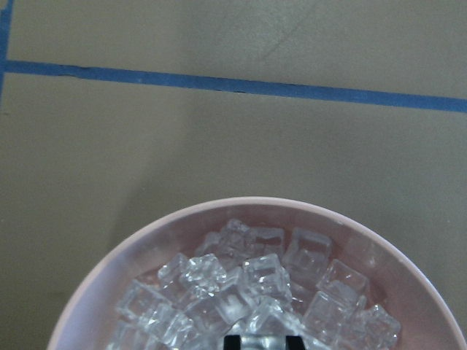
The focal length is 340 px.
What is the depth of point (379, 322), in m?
0.198
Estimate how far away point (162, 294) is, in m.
0.202
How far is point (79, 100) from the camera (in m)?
0.263
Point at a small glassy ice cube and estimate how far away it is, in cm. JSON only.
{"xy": [266, 278], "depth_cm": 19.6}
